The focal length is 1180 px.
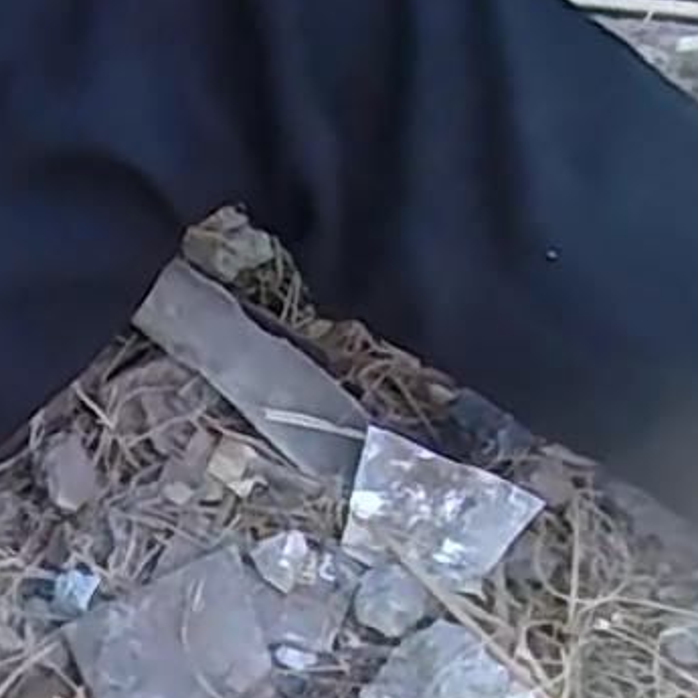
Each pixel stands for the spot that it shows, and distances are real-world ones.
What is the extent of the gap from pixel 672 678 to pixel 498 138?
0.208 metres

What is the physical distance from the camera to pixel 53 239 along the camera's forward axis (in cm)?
33.1

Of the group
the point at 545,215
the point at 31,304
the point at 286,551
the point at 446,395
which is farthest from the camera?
the point at 446,395

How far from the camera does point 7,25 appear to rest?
0.337m

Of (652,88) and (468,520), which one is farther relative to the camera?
(468,520)

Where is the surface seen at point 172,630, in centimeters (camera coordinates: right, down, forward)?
(-6.5, 10.3, 42.4)

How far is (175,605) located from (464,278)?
16.4cm

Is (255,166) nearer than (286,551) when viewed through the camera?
Yes

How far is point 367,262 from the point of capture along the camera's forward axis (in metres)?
0.381

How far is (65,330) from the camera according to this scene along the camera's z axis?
0.345m

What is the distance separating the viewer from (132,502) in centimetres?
47.1

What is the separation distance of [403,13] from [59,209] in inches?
4.44

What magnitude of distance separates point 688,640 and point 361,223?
200 millimetres

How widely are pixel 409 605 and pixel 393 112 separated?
0.188m

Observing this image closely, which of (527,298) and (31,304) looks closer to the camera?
(31,304)

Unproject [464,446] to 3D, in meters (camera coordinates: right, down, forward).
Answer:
(0.048, 0.041, 0.495)

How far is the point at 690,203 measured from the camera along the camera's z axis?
38.1cm

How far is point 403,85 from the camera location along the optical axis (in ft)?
1.157

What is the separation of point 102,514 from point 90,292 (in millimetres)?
146

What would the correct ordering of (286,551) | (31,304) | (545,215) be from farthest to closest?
(286,551)
(545,215)
(31,304)

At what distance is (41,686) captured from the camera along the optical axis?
40.9cm

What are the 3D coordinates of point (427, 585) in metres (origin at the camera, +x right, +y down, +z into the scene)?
(0.031, 0.092, 0.455)

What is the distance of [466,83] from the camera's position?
0.353m
